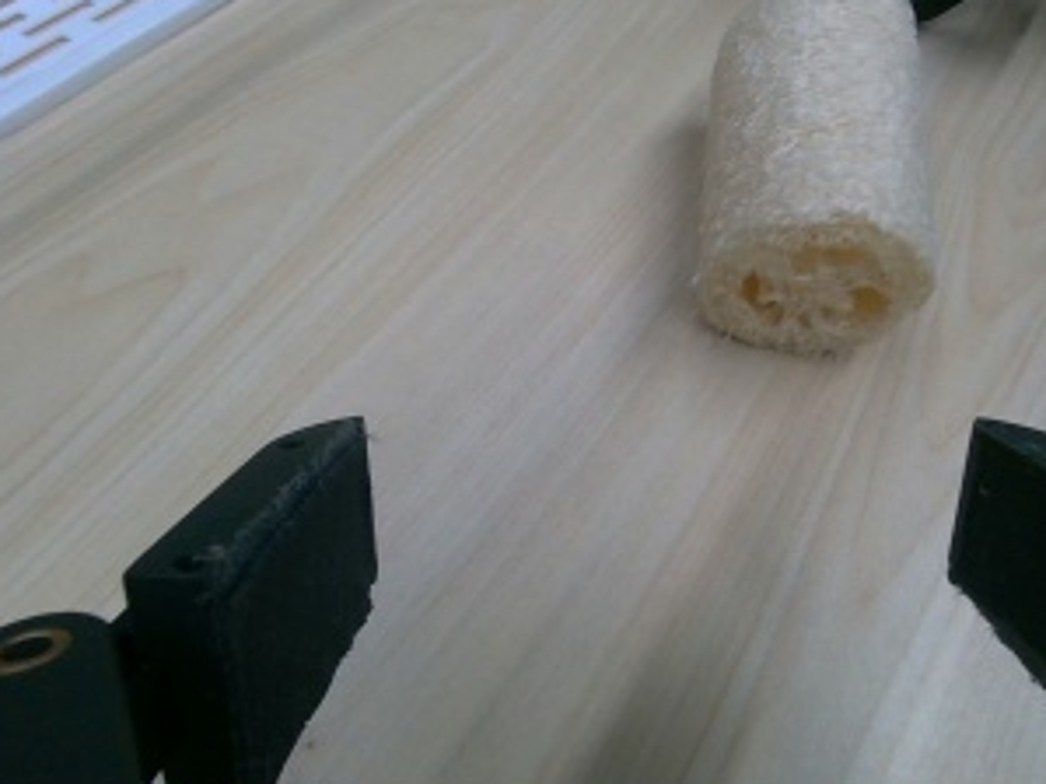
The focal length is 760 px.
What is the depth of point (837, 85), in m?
0.153
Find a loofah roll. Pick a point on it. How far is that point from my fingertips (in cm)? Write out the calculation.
Where the fingertips would meet: at (663, 463), depth ≈ 11.4 cm
Loofah roll: at (816, 229), depth ≈ 13.9 cm
Ahead = object depth - fingertip depth = 13.9 - 11.4 = 2.5 cm
Right of the fingertips ≈ 3.0 cm
Down from the fingertips ≈ -4.1 cm
Straight-line distance = √(ahead² + right² + down²) = √(2.5² + 3.0² + (-4.1)²) = 5.7 cm
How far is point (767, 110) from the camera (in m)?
0.156
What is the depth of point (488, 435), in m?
0.162
